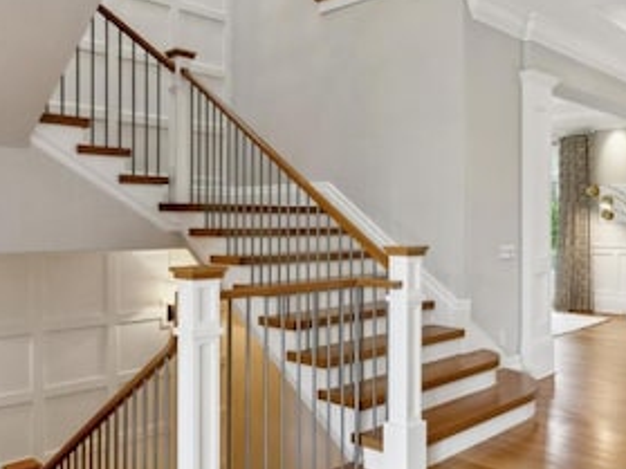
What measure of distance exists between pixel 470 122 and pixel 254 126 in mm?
2594

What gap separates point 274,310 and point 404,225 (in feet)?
4.17

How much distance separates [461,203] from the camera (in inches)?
178

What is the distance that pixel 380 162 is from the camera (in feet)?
16.8

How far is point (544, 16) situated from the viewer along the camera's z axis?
4.88m

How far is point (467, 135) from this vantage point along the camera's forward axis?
4.49 m

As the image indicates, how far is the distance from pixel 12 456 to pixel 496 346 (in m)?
4.03

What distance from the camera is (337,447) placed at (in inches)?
150

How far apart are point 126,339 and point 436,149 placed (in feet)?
11.3

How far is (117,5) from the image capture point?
613 cm

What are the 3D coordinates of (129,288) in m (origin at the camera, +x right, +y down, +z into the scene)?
(-1.61, 0.48, 6.36)

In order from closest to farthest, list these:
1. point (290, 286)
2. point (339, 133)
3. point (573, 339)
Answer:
point (290, 286)
point (339, 133)
point (573, 339)

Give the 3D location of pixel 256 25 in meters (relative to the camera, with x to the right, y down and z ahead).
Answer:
(-0.50, -2.03, 6.46)

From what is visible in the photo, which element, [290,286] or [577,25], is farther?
[577,25]

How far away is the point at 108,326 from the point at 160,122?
74.3 inches

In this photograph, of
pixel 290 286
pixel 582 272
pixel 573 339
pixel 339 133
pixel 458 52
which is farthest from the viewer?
pixel 582 272

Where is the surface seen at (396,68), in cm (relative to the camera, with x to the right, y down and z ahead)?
(66, -128, 497)

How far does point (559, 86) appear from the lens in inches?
213

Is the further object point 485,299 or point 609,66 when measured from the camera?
point 609,66

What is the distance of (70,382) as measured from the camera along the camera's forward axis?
606 cm

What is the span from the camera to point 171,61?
4.90m

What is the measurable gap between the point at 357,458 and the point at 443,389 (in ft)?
2.58
